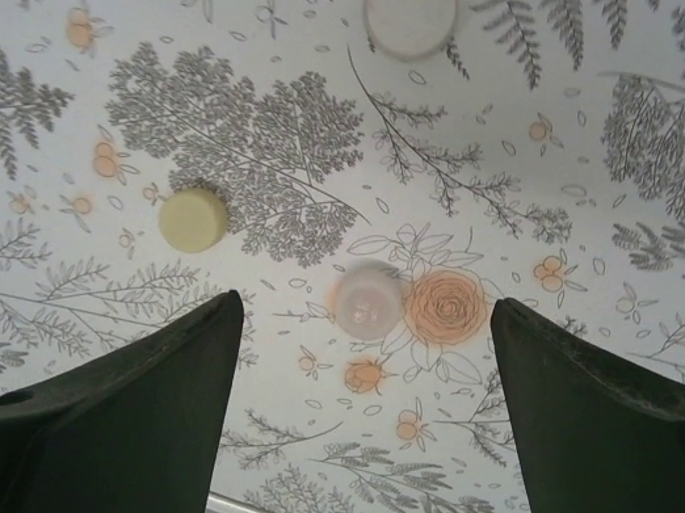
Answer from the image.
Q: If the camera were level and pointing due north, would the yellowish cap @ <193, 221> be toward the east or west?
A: West
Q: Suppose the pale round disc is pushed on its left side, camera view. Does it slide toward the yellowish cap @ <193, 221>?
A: No
